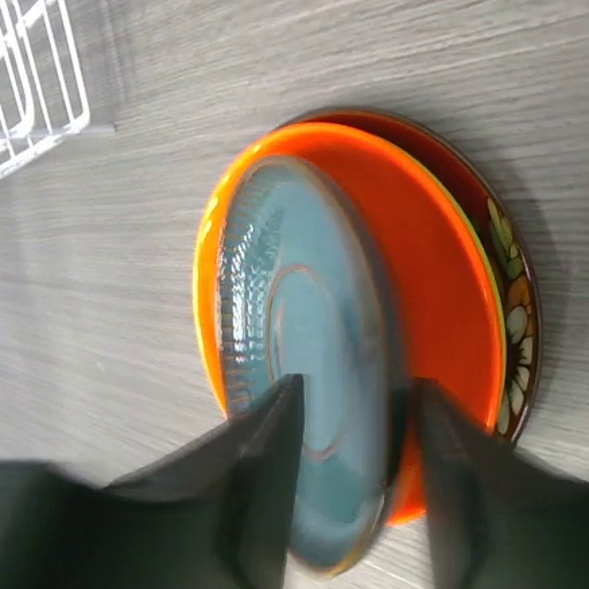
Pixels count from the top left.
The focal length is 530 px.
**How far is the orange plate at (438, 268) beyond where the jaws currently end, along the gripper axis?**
Around 1.0 in forward.

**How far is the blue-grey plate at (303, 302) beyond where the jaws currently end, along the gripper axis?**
Around 0.9 in forward.

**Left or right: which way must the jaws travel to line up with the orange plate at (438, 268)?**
For the orange plate at (438, 268), it's right.

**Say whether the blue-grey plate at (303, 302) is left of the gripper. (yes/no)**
Yes

